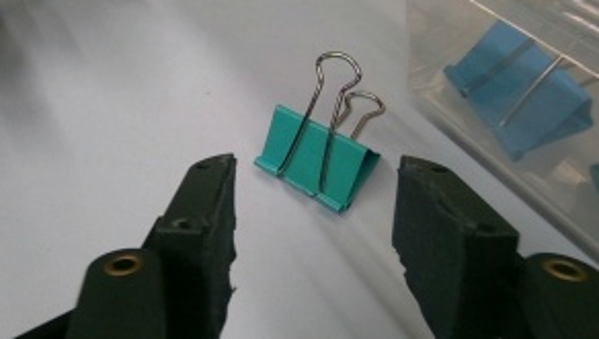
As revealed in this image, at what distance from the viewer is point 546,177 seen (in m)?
0.163

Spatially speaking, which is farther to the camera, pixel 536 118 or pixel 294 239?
pixel 294 239

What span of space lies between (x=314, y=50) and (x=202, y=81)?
0.192 feet

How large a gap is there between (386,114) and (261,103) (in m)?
0.057

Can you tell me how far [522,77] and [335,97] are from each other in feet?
0.264

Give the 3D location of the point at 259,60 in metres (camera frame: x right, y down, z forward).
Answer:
(-0.020, -0.055, 0.223)

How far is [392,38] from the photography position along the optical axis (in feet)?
0.717

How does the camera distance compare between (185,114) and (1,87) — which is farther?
(1,87)

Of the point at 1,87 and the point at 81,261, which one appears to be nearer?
the point at 81,261

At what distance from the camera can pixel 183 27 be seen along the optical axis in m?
0.247

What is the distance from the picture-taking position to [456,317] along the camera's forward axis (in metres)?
0.075

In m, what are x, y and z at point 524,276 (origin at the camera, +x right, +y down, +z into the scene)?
(0.033, 0.016, 0.069)

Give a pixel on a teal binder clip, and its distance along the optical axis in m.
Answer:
(318, 159), 0.170 m

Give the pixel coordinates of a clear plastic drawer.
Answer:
(556, 23)

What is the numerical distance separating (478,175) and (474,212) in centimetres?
10.4

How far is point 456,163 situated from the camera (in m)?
0.177

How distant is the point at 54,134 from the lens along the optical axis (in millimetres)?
216

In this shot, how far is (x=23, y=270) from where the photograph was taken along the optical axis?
0.582 ft

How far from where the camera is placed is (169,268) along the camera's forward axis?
0.229 ft
